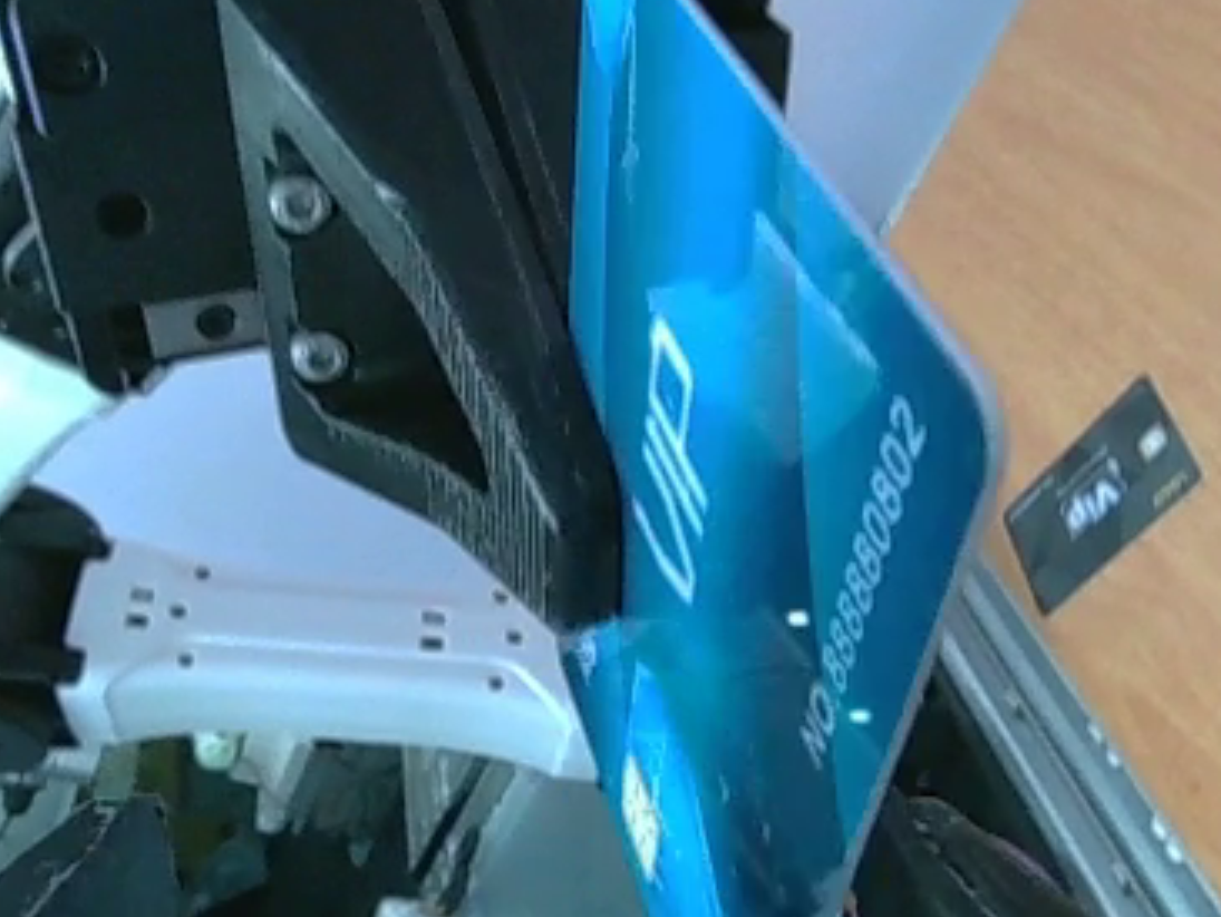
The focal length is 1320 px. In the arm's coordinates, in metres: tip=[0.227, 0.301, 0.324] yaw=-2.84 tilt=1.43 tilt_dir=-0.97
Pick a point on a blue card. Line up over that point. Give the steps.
Blue card: at (801, 426)
Going straight down, the gripper lands at: (707, 907)
Offset right in the image ~ 0.041 m
Offset up in the image ~ 0.008 m
Image right, in the arm's axes = (cos(yaw), sin(yaw)) = (cos(-2.84), sin(-2.84)) = (-0.955, -0.297)
Image up, in the arm's axes = (-sin(yaw), cos(yaw)) = (0.297, -0.955)
Move = offset right * image right + offset up * image up = 0.041 * (-0.955, -0.297) + 0.008 * (0.297, -0.955) = (-0.037, -0.020) m
Goal = tip + move = (0.227, 0.301) + (-0.037, -0.020) = (0.190, 0.281) m
Distance to move = sqrt((-0.037)**2 + (-0.020)**2) = 0.042 m
Already lined up (within 0.02 m)? 0.042 >= 0.02, so no
